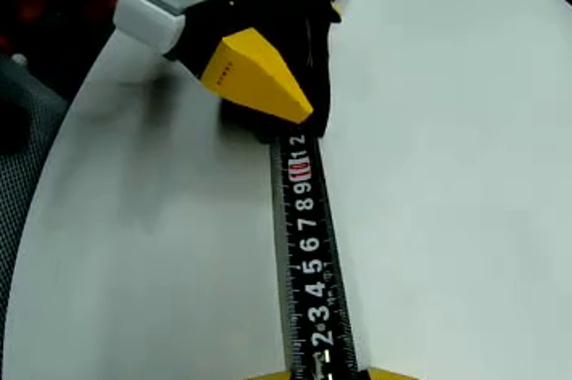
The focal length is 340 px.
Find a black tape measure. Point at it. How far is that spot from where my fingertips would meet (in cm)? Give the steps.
Where the fingertips would meet: at (340, 358), depth ≈ 12.5 cm
Black tape measure: at (323, 363), depth ≈ 10.9 cm
Forward = object depth − fingertip depth = 10.9 − 12.5 = -1.6 cm
Right of the fingertips ≈ -0.6 cm
Down from the fingertips ≈ -0.6 cm
Distance = √(forward² + right² + down²) = √((-1.6)² + (-0.6)² + (-0.6)²) = 1.8 cm
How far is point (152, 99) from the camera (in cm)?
22.4
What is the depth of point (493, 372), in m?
0.120
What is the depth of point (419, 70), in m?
0.215
